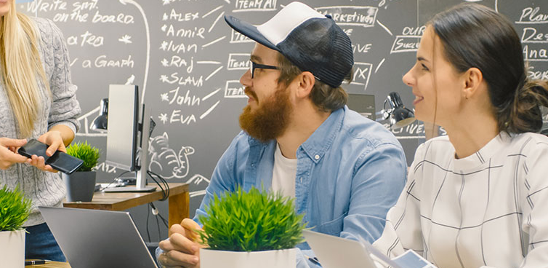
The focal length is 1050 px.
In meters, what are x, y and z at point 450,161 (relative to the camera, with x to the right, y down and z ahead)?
(0.33, 0.05, 1.94)

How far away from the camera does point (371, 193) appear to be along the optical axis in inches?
84.3

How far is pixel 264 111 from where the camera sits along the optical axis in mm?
2278

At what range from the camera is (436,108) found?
1.96m

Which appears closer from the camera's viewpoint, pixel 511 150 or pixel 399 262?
pixel 399 262

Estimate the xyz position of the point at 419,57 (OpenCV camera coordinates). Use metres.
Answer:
(0.28, -0.15, 2.03)

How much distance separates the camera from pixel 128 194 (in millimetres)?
4532

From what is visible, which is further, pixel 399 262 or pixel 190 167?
pixel 190 167

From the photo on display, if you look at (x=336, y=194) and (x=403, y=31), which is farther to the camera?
(x=403, y=31)

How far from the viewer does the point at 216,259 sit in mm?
1588

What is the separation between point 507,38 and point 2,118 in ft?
4.12

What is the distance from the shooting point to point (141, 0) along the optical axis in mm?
6480

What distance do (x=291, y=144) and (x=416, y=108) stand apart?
0.34 metres

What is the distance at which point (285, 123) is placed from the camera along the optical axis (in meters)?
2.27

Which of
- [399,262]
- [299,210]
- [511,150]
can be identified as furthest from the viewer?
[299,210]

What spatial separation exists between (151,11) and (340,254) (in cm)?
520

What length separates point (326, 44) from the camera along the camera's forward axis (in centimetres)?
228

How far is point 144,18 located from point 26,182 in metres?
4.03

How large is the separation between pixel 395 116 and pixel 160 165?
2440 millimetres

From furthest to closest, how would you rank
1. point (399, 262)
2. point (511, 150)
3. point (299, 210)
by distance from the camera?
point (299, 210), point (511, 150), point (399, 262)

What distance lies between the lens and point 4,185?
2.41 metres

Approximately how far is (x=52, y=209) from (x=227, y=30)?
453cm

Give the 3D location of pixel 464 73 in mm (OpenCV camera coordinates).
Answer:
(354, -111, 1943)
